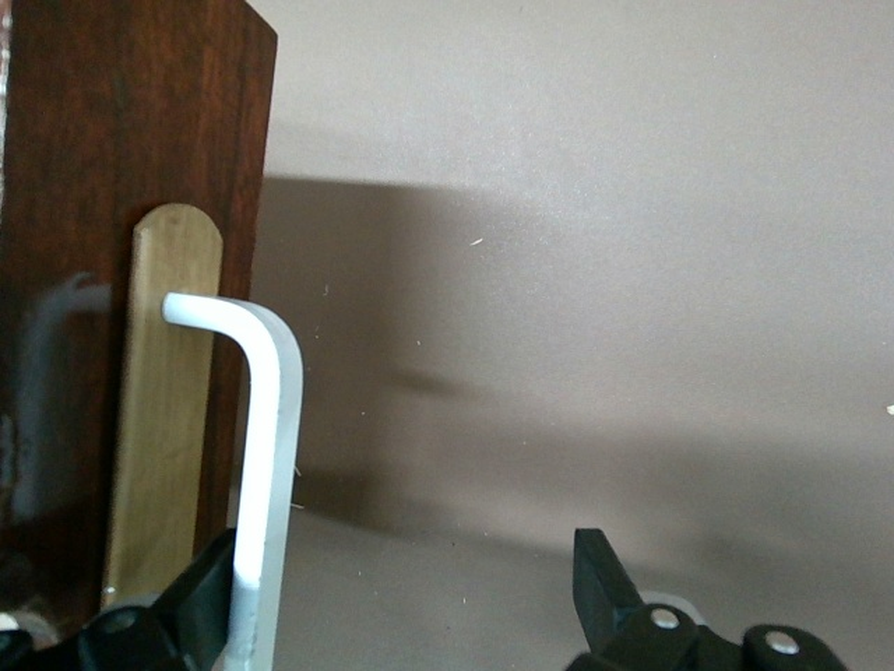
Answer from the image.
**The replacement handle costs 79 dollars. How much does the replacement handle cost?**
The replacement handle costs 79 dollars.

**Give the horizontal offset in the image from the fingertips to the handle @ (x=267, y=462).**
3.2 centimetres to the left.

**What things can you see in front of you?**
Dark wooden panel, beige plate, white handle, grey surface, black gripper fingers

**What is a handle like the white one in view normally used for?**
Pulling something open or shut

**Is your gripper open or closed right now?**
Open

